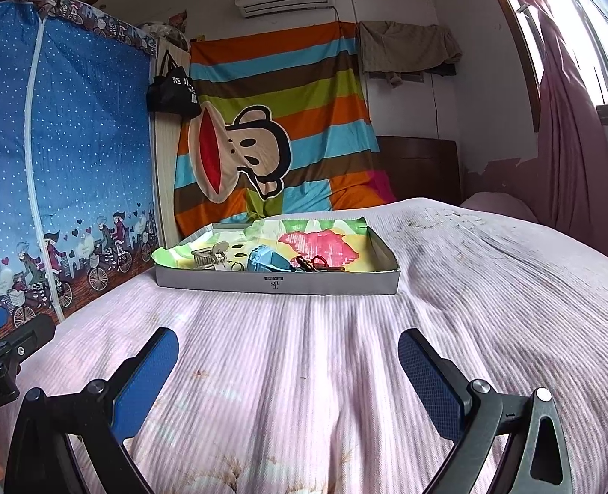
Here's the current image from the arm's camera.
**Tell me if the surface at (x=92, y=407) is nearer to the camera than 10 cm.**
yes

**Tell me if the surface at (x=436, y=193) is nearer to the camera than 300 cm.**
yes

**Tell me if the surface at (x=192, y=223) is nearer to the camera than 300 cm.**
yes

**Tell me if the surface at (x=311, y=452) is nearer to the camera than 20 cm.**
yes

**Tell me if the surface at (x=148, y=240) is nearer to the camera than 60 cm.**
no

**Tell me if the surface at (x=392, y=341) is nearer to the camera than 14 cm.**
no

